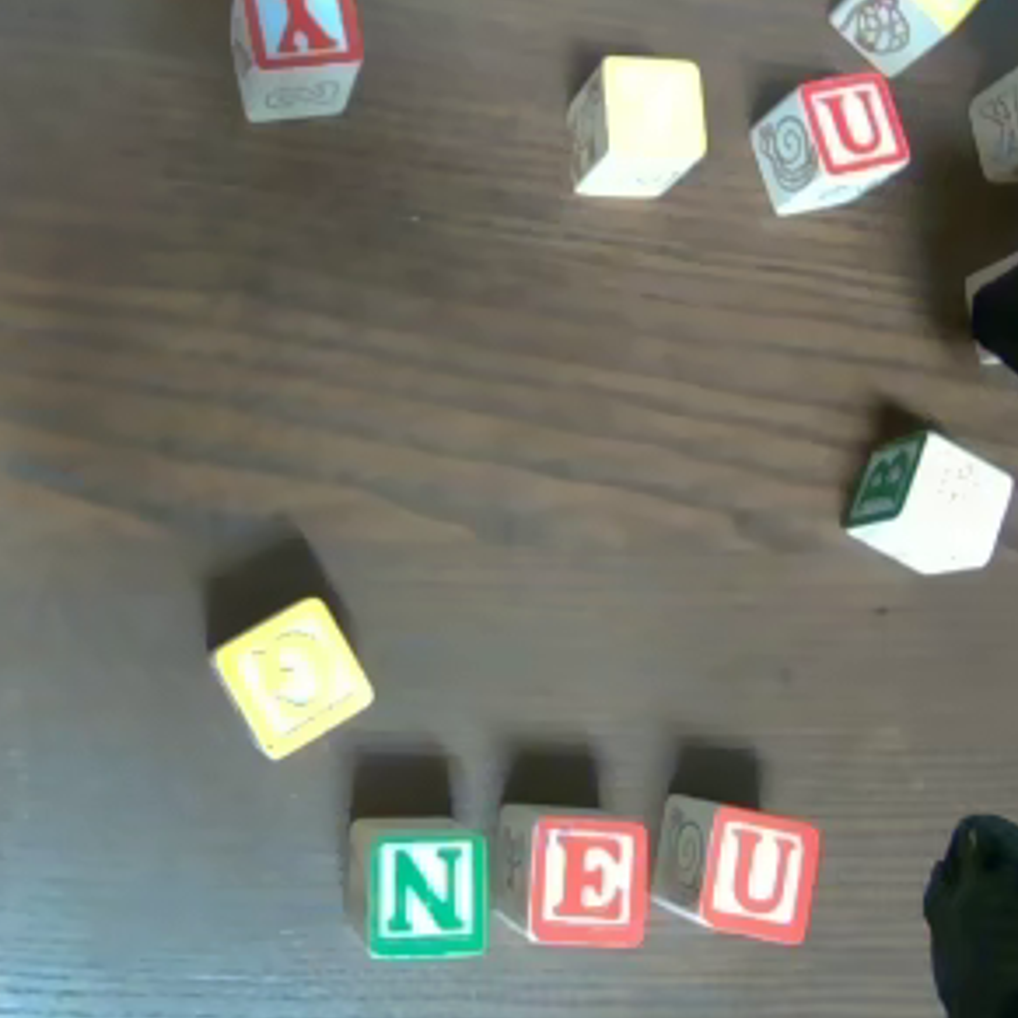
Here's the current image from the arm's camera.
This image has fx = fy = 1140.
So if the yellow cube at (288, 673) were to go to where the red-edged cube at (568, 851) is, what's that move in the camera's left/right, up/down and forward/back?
Right: 7.0 cm / down: 4.6 cm / forward: 0.6 cm
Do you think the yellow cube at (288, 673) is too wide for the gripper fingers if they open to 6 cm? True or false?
False
